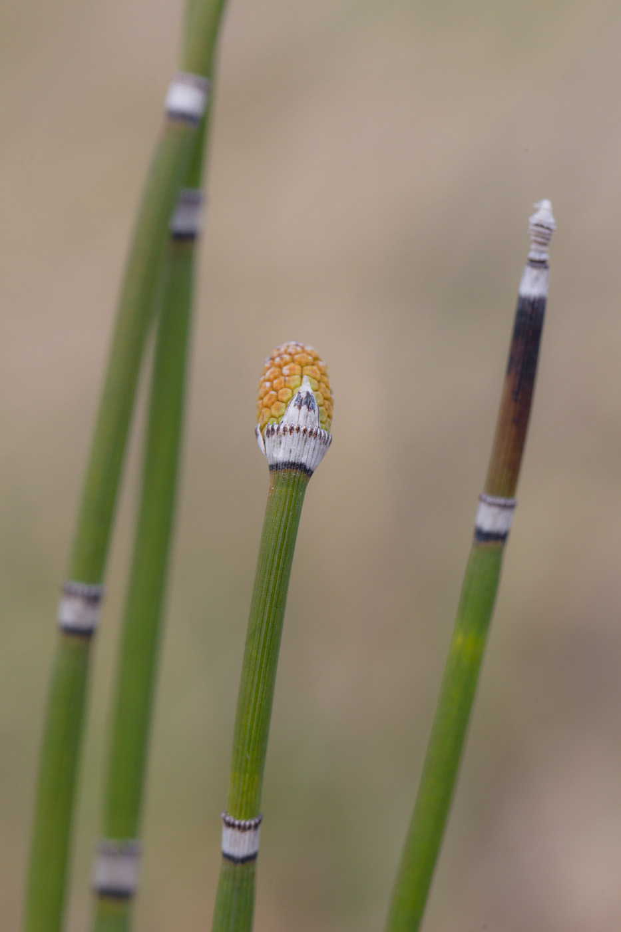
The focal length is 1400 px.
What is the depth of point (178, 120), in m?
0.175
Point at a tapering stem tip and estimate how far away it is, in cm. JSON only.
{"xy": [541, 230], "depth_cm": 15.9}
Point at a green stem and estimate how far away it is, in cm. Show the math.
Location: (102, 496)
Endpoints: (30, 927), (193, 0)
Apparent size = √((193 − 30)² + (927 − 0)²) = 941 px
True size ≈ 11.9 cm
Distance = focal length × true size ÷ apparent size = 1400 × 11.9 ÷ 941 = 17.7 cm
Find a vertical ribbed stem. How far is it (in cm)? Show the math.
Location: (152, 561)
Endpoints: (113, 927), (191, 6)
Apparent size = √((191 − 113)² + (927 − 6)²) = 924 px
True size ≈ 12.8 cm
Distance = focal length × true size ÷ apparent size = 1400 × 12.8 ÷ 924 = 19.4 cm
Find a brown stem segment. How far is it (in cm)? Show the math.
Location: (521, 363)
Endpoints: (499, 496), (546, 200)
Apparent size = √((546 − 499)² + (496 − 200)²) = 300 px
True size ≈ 3.5 cm
Distance = focal length × true size ÷ apparent size = 1400 × 3.5 ÷ 300 = 16.3 cm
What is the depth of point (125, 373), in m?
0.174
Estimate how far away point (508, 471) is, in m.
0.166
